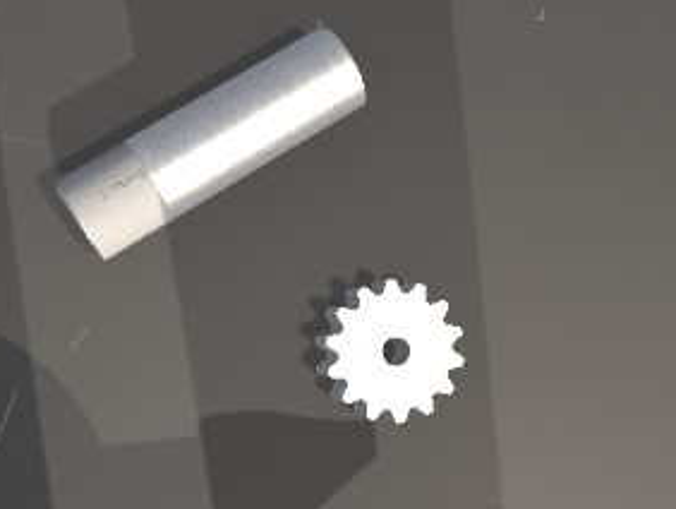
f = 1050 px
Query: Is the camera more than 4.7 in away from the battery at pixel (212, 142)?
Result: Yes.
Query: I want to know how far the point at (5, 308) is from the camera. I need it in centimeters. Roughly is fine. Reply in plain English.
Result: In camera coordinates, the point at (5, 308) has a depth of 22 cm.
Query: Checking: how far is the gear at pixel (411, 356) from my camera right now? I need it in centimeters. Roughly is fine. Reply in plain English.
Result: The gear at pixel (411, 356) has a depth from the camera of 23 cm.
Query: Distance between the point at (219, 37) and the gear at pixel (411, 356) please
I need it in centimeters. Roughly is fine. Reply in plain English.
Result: Measured in 3D, the distance from the point at (219, 37) to the gear at pixel (411, 356) is 8 cm.
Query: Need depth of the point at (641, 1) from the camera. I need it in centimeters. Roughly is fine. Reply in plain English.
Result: The point at (641, 1) appears at a camera distance of 26 cm.
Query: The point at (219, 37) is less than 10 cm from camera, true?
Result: No.
